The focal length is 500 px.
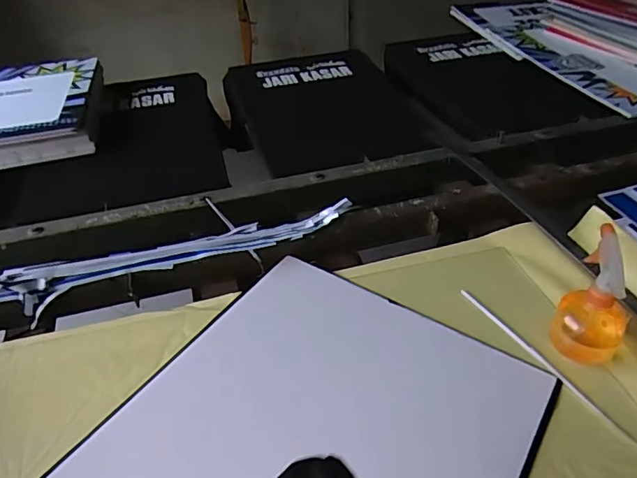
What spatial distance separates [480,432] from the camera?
0.569 meters

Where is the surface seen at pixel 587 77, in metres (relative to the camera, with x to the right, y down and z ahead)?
(0.621, -0.374, 1.174)

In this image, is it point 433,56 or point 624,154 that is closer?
point 624,154

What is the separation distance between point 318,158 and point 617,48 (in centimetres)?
80.3

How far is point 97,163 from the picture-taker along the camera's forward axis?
1.123 m

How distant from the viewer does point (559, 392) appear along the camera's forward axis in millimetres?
612

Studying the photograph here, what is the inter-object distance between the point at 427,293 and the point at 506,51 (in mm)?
878

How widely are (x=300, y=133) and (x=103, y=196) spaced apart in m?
0.466

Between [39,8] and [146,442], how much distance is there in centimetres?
237.0

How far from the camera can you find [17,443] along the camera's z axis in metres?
0.580

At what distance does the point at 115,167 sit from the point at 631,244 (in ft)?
3.346

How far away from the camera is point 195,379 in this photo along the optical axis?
639mm

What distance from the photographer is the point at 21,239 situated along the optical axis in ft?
2.648

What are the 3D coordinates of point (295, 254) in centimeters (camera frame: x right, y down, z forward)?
(-3.6, 2.3, 79.0)

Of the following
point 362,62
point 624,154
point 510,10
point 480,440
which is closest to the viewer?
point 480,440

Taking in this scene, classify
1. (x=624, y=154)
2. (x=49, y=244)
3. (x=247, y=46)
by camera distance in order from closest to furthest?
(x=49, y=244), (x=624, y=154), (x=247, y=46)

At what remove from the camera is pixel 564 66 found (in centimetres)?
123.9

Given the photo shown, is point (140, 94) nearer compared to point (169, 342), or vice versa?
point (169, 342)

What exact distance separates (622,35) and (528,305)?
906mm

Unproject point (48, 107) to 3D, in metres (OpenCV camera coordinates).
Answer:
(-0.596, -0.291, 1.105)

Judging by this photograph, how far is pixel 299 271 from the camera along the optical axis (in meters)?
0.774

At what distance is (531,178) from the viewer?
87.5cm
